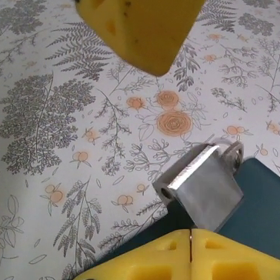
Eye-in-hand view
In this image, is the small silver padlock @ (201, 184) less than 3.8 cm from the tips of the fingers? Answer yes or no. yes
